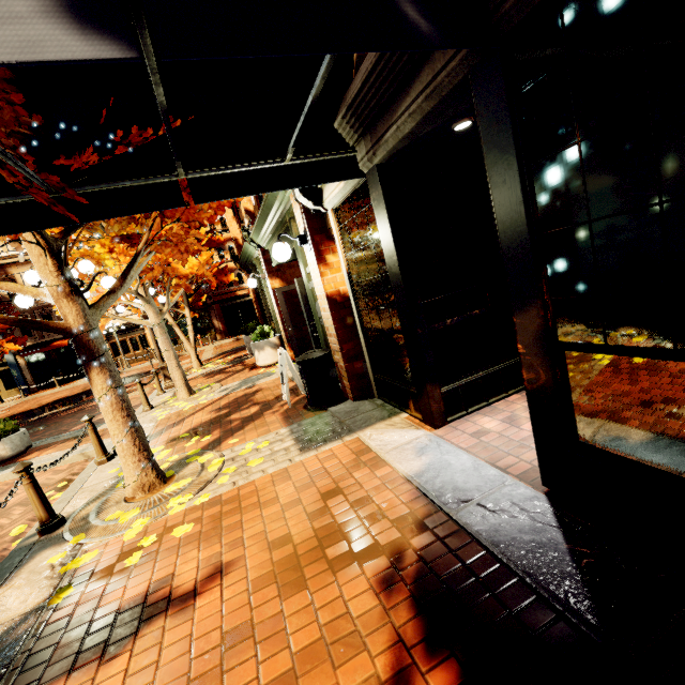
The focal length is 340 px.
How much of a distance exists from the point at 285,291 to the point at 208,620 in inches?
326

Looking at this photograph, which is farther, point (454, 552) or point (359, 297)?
point (359, 297)

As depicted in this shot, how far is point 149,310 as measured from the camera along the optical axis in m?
8.98

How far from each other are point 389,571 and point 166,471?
12.4ft

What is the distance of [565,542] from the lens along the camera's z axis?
84.6 inches

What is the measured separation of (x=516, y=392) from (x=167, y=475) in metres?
4.76

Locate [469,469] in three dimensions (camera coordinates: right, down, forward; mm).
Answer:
(1154, 1154, 3117)

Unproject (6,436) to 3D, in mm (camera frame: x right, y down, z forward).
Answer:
(-7772, 2169, 7934)

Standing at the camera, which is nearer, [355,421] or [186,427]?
[355,421]

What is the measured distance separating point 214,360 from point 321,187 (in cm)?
1326

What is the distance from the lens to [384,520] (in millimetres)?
2781

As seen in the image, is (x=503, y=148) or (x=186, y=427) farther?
(x=186, y=427)

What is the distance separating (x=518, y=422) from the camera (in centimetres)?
375

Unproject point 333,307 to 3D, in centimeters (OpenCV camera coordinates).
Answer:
(-14, -55, 542)

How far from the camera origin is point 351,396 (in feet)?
18.6

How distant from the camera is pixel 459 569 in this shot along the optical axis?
218 cm

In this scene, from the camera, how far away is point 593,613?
1720mm

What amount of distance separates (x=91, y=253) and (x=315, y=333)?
5.32m

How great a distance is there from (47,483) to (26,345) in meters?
25.6

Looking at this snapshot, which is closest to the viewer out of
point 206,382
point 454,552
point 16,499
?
point 454,552

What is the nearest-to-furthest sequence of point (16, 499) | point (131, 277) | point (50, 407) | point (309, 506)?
point (309, 506) → point (131, 277) → point (16, 499) → point (50, 407)

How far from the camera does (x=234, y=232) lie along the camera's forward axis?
46.2 feet

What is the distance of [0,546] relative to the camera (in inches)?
168
